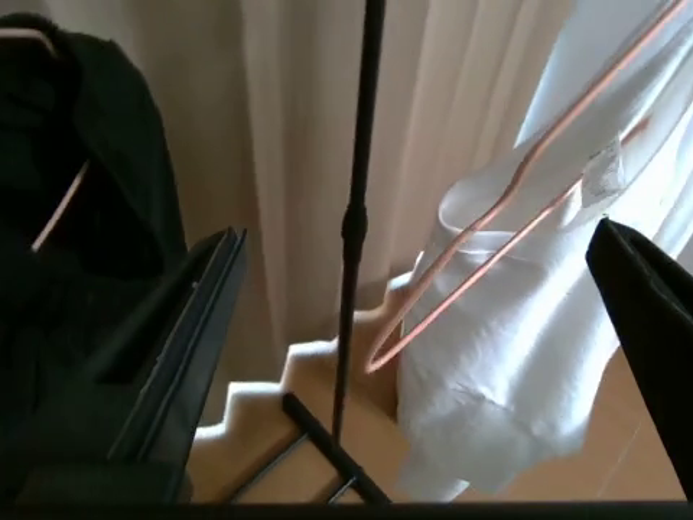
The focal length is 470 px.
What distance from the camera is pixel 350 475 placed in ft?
3.83

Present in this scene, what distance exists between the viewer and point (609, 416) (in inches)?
51.81

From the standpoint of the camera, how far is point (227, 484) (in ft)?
3.80

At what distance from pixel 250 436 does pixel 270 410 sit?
0.09 m

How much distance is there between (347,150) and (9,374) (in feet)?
2.31

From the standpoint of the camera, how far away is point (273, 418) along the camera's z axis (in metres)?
1.28

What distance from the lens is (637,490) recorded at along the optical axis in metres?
1.17

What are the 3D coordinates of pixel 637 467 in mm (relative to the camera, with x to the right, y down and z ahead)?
(804, 574, 1206)

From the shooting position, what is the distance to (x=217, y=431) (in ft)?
4.11

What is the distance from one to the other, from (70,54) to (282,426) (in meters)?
1.09

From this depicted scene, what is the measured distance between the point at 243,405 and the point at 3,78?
1.11 meters

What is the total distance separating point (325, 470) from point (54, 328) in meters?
1.05

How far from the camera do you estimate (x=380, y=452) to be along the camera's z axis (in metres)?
1.24

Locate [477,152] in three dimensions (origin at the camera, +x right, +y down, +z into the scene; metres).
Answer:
(0.324, -0.265, 1.121)

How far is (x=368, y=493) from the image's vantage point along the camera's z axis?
1138mm

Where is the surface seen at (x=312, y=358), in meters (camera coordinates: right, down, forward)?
(-0.097, 0.295, 1.400)

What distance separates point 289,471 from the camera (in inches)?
46.75
